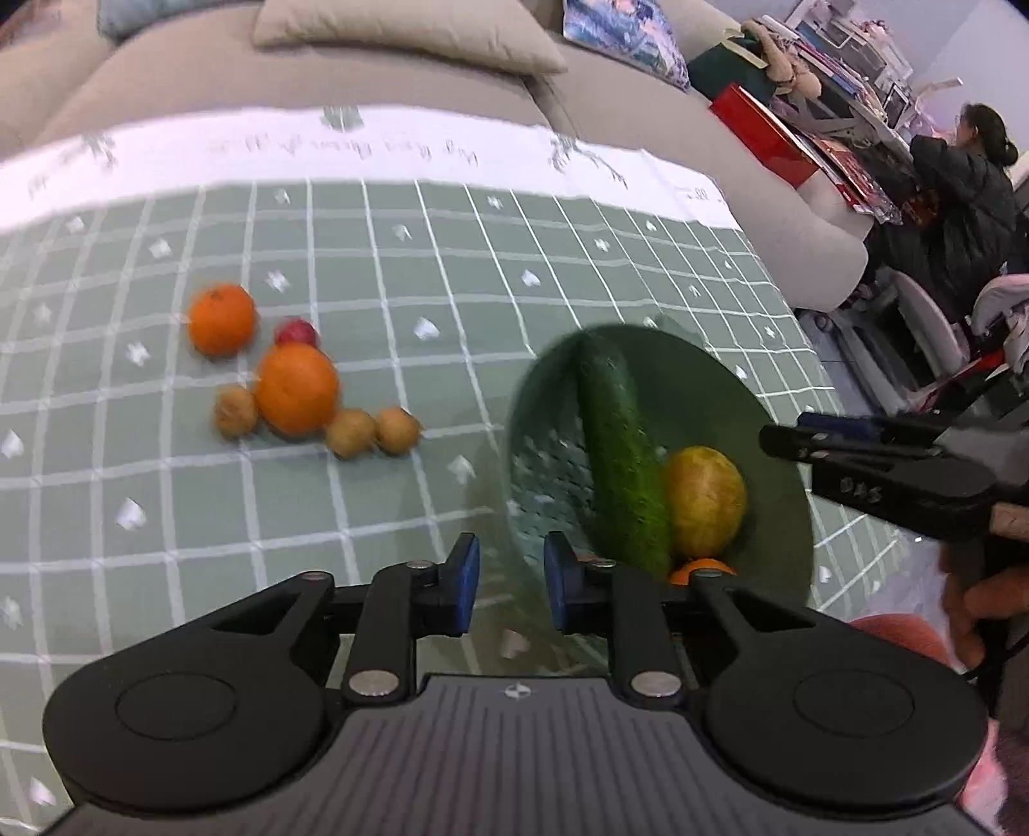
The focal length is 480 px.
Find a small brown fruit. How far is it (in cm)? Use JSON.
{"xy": [352, 431], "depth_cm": 23.3}
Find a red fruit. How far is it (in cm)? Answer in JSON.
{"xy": [294, 329], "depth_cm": 24.4}
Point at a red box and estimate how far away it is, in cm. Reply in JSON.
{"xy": [759, 128], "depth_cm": 79.9}
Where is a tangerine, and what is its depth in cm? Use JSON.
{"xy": [298, 381], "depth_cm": 21.8}
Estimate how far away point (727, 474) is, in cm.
26.0
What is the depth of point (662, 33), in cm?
78.0
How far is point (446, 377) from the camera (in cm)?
29.6
